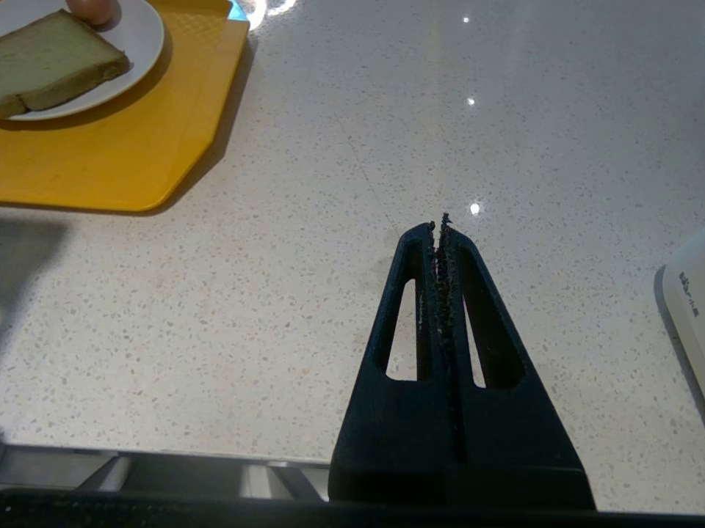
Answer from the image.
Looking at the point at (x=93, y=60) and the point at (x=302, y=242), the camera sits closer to the point at (x=302, y=242).
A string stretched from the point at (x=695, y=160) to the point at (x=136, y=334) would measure 534mm.
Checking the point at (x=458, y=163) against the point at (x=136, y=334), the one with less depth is the point at (x=136, y=334).
